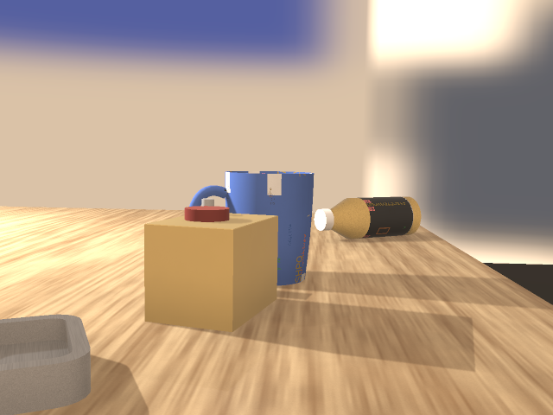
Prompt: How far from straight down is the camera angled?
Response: roughly 85°

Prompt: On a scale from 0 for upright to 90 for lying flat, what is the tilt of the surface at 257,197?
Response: roughly 2°

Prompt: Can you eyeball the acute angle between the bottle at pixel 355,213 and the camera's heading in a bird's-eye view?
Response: roughly 61°

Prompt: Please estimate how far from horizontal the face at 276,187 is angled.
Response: roughly 89°

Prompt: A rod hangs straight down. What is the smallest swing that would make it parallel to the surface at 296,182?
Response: roughly 1°

